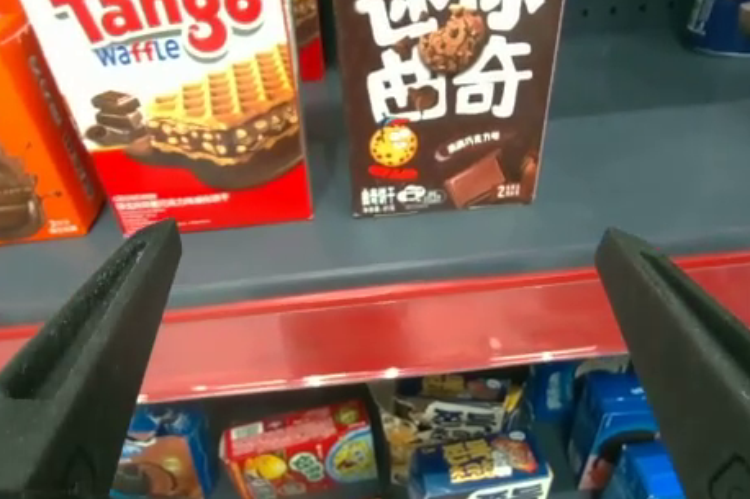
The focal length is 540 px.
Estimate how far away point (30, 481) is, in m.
0.066
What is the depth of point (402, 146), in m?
0.242
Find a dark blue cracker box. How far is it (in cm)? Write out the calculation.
Location: (482, 478)
Edges: (410, 490), (547, 490)
Apparent size = 547 − 410 = 137 px
True size ≈ 11.5 cm
Distance = focal length × true size / apparent size = 540 × 11.5 / 137 = 45.3 cm
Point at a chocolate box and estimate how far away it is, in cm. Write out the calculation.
Location: (446, 35)
Edges: (343, 94), (547, 94)
Apparent size = 547 − 343 = 204 px
True size ≈ 8.7 cm
Distance = focal length × true size / apparent size = 540 × 8.7 / 204 = 23.0 cm
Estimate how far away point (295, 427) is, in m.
0.580
